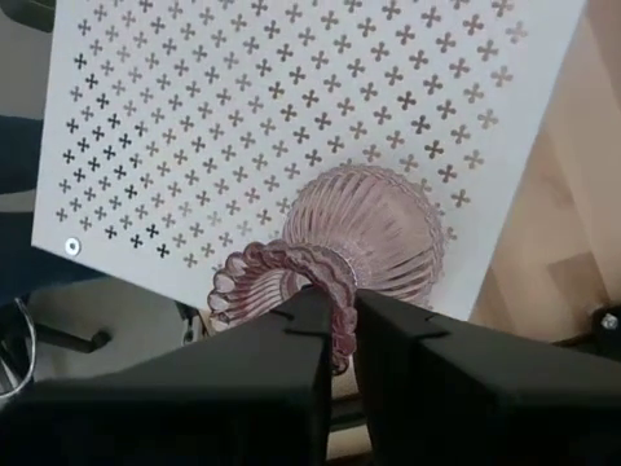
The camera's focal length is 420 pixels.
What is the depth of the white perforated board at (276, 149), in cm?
20.0
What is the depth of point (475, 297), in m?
0.174
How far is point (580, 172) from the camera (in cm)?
28.5
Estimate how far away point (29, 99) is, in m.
1.426
